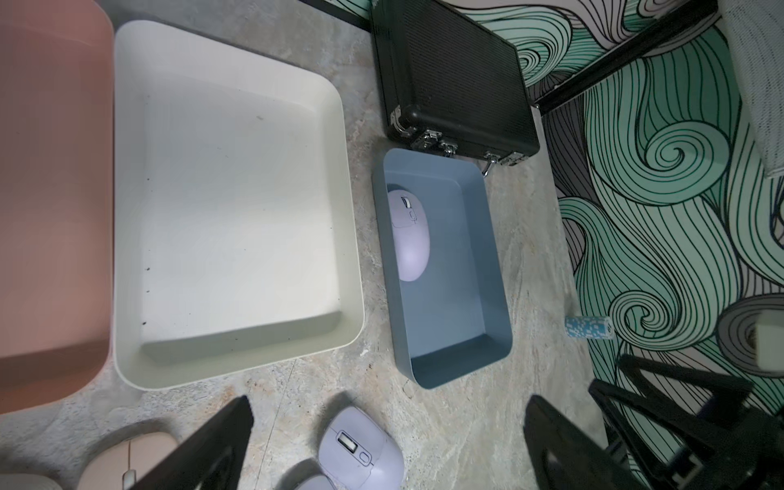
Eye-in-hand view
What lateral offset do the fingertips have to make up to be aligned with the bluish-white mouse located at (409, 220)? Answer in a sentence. Taken left-right from the claw, the bluish-white mouse located at (409, 220) is located 0.028 meters right.
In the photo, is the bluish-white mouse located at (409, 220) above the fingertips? Yes.
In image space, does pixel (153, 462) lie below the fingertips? Yes.
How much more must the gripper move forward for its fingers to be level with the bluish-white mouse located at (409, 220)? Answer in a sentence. Looking down the gripper's axis, the fingertips are behind the bluish-white mouse located at (409, 220) by 0.248 meters.
